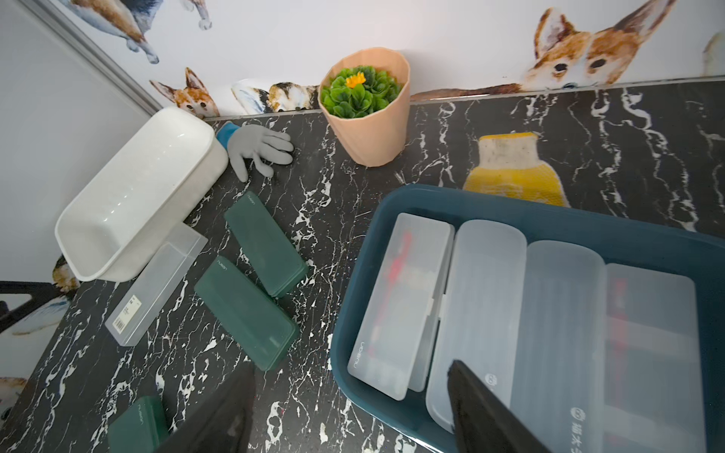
1. Say the depth of the surface at [134, 296].
1: 26.2 centimeters
2: 46.3 centimeters
2: 46.3 centimeters
2. The surface at [244, 64] vs the dark blue storage box located at [392, 219]: is the first one nearer the camera?
1: No
2: Yes
1: No
3. The surface at [162, 389]: more than 20 centimeters from the lens or not?
1: Yes
2: No
1: Yes
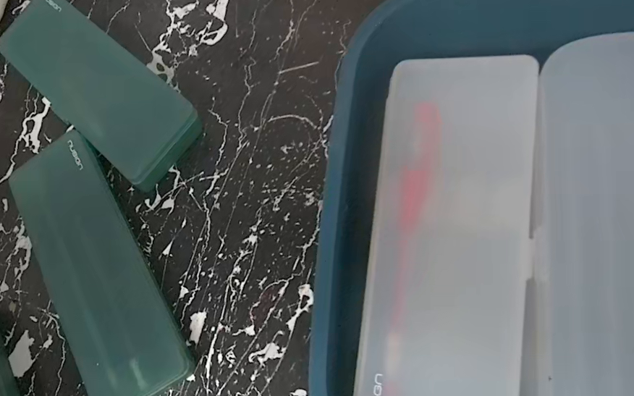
4. Say the depth of the dark teal-blue plastic tub located at [338, 275].
1: 42.4 centimeters
2: 69.5 centimeters
3: 15.7 centimeters
4: 25.8 centimeters
4: 25.8 centimeters
5. The surface at [82, 258]: more than 40 centimeters from the lens or not?
1: No
2: Yes
1: No
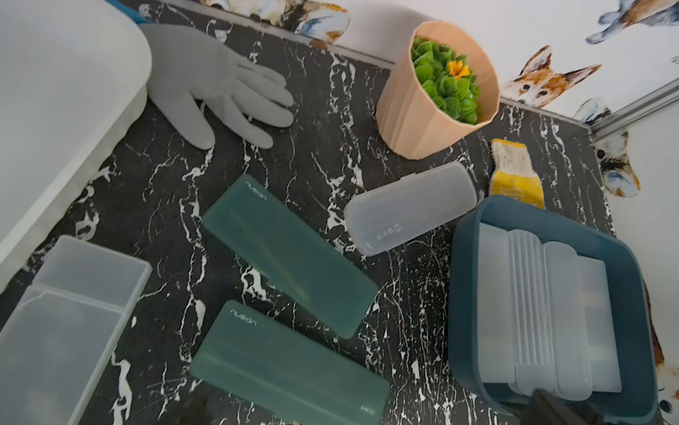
6. Say the depth of the grey glove located at [212, 81].
1: 77.7 centimeters
2: 54.2 centimeters
3: 37.8 centimeters
4: 26.4 centimeters
3: 37.8 centimeters
7. The surface at [37, 159]: more than 53 centimeters from the lens or not?
1: Yes
2: No
2: No
